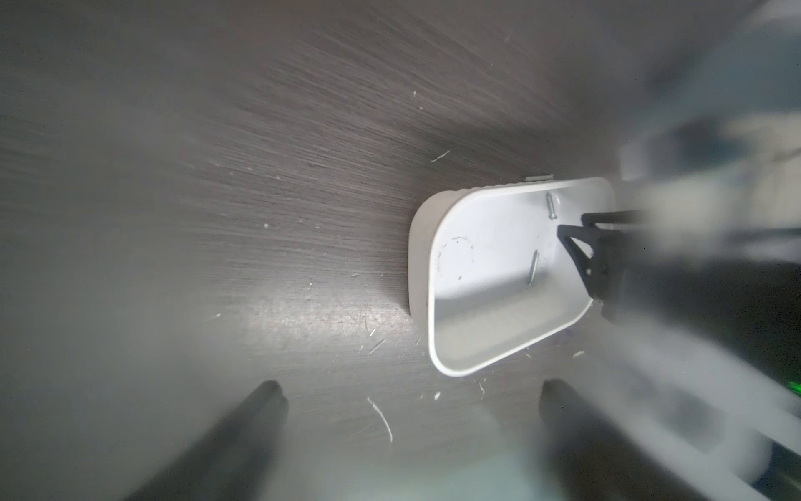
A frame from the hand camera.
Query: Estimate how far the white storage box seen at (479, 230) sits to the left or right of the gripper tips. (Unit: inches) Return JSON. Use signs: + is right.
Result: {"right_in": 3.2}
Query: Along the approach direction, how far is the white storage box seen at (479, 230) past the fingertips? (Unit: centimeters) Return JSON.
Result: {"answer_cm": 21.5}
